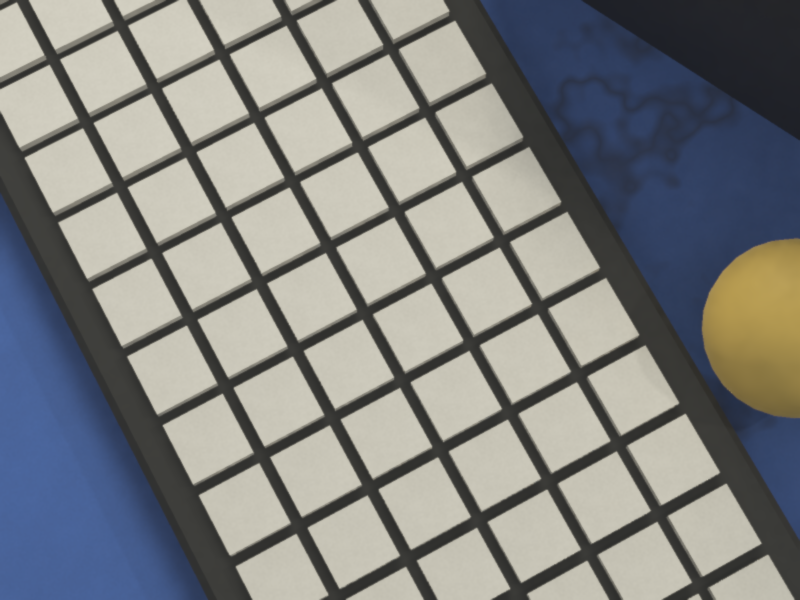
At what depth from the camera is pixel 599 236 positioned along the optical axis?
0.43 metres

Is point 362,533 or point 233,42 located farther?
point 233,42

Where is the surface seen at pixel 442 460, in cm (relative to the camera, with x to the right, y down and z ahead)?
(1.0, 3.8, 41.5)

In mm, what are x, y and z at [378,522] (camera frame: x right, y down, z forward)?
(-5, 52, 409)

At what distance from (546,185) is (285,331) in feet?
0.24

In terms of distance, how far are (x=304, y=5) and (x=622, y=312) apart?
112 millimetres

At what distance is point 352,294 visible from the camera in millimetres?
424

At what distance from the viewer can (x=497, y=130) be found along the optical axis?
43.1cm

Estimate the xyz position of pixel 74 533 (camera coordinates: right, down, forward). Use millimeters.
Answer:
(-80, 57, 425)

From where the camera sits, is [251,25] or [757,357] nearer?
[757,357]

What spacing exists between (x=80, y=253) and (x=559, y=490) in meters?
0.13

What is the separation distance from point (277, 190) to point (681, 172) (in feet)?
0.34

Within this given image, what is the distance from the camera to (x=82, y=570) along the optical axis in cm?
42.3

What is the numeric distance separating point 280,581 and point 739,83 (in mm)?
170

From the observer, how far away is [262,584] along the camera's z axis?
0.41m

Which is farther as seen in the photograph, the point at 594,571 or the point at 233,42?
the point at 233,42

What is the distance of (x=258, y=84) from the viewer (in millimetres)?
434

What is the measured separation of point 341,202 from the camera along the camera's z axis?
16.79 inches

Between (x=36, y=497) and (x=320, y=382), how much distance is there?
3.01 inches

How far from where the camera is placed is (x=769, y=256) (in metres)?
0.40

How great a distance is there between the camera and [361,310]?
0.42m
